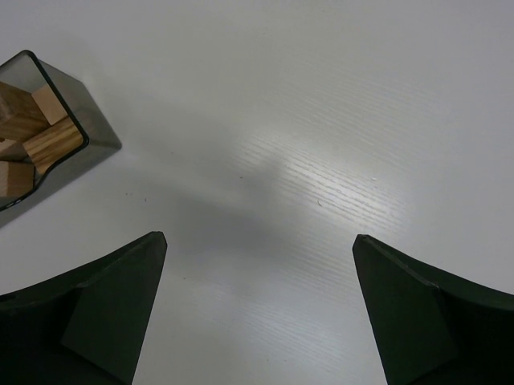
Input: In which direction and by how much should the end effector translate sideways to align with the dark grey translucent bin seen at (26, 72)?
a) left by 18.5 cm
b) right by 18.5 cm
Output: a
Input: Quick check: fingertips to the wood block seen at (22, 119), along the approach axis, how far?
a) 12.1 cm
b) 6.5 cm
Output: a
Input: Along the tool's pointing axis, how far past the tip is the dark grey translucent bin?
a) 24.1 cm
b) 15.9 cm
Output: b
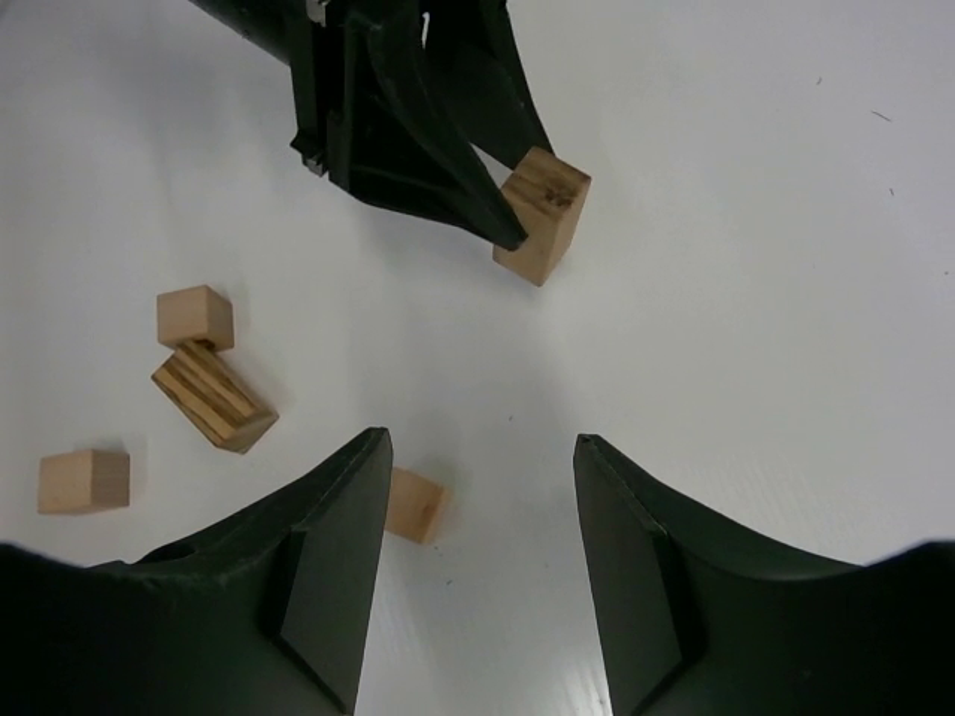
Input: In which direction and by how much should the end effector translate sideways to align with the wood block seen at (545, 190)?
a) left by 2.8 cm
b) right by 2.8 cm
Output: b
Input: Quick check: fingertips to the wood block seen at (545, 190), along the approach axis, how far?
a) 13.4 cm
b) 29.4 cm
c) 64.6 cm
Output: a
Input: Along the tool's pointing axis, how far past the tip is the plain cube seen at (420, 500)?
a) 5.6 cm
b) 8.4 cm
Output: a
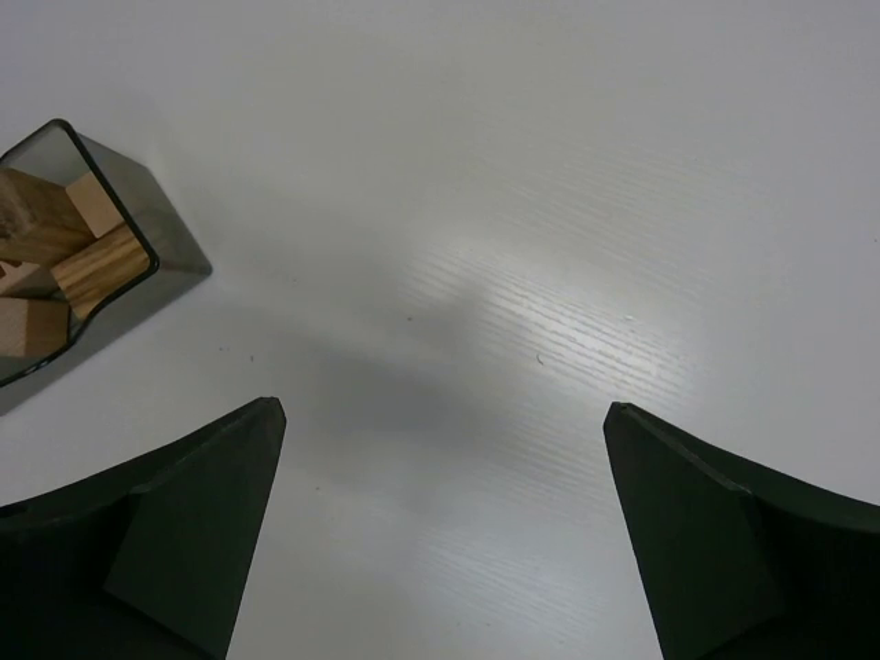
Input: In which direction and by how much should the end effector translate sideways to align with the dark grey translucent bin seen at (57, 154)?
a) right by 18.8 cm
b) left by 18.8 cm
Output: b
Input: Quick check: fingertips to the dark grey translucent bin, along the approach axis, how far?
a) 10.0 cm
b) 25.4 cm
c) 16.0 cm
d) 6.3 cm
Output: c
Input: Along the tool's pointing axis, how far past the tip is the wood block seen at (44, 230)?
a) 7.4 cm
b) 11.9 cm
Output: b
